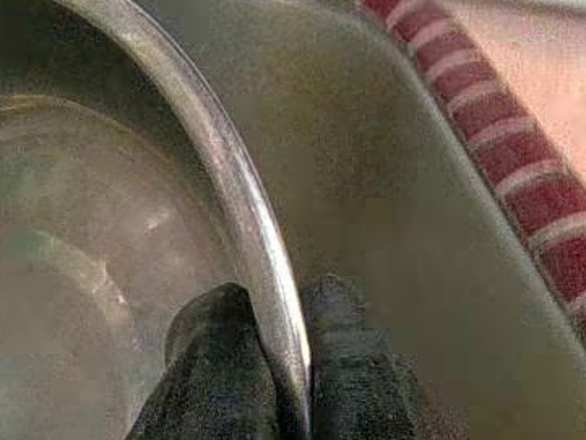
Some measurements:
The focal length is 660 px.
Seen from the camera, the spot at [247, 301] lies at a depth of 78 millimeters.
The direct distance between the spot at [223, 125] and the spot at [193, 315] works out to 24 millimeters.
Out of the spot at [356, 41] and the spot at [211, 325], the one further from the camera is the spot at [356, 41].
